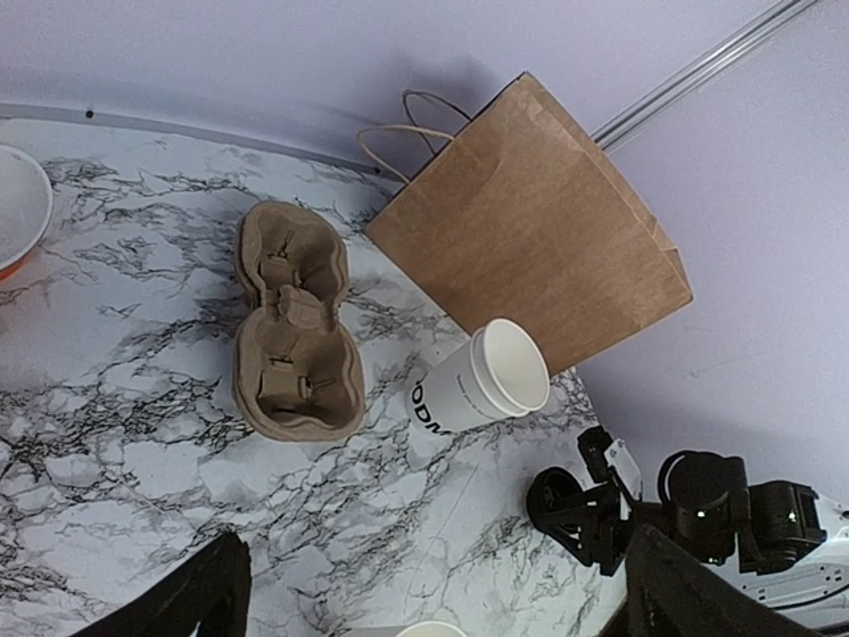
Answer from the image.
Compute the distance along the gripper's forward axis from the finger tips to the brown pulp cup carrier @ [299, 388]. Reply in plain English.
Depth-wise, along the approach, the brown pulp cup carrier lies in front of the fingers by 0.246 metres.
What's the distance to the brown paper bag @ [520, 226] from the camera position? Reply in plain English.
The brown paper bag appears at a camera distance of 0.468 metres.
The brown pulp cup carrier right of the gripper? Return a boolean.
False
The brown paper bag is to the right of the end effector, true? Return a boolean.
True
